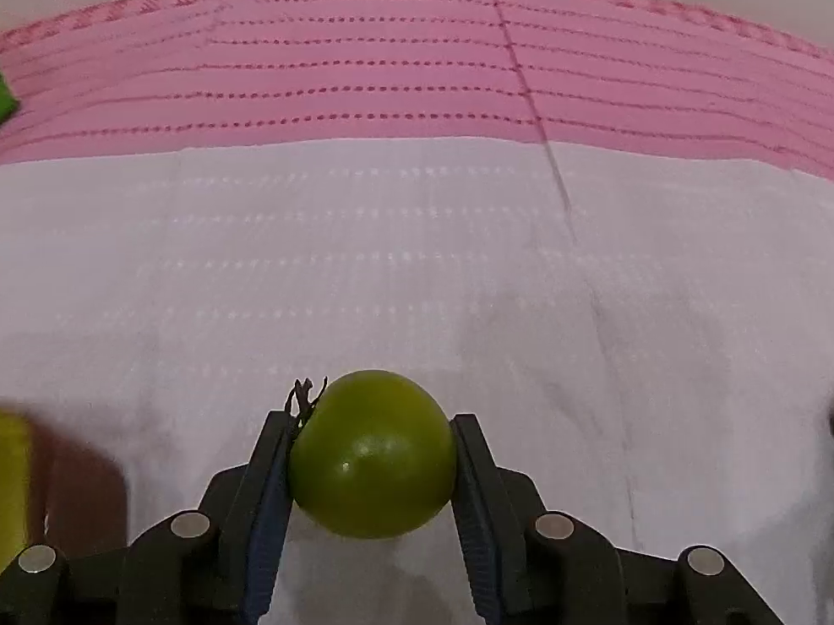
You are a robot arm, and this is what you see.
- For the pink-and-white cloth at 631,227 to come late in a sideways sweep across the picture, which side should the sweep start on, right or left?
= left
- Of the left or right border of the picture, which does the pink-and-white cloth at 631,227 sit nearer to?
= right
